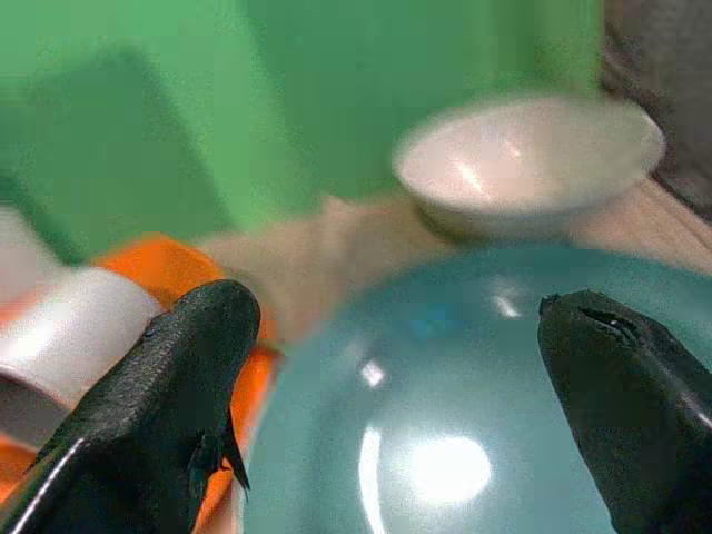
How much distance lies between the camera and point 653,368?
6.6 cm

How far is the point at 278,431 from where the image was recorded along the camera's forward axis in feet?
0.625

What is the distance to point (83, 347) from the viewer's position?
21.7 cm

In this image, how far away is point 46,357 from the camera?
8.07 inches

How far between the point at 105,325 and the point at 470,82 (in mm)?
292

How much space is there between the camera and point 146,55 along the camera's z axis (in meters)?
0.331

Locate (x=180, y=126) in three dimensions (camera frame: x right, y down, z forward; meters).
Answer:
(-0.144, -0.113, 0.361)

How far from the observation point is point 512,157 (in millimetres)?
331

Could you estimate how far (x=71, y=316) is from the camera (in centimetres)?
22.4

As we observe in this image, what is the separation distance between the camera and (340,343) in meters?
0.224

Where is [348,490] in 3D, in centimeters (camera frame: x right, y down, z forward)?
(-0.5, 9.0, 18.1)

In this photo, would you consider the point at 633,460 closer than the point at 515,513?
Yes

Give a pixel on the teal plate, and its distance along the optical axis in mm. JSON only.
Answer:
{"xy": [445, 445], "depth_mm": 190}

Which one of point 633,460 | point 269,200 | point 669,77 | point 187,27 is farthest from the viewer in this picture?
point 669,77

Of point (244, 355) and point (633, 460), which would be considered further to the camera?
point (244, 355)

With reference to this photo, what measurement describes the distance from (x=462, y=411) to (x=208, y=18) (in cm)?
30.7

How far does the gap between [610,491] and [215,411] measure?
6.8cm

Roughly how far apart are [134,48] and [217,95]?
0.065m
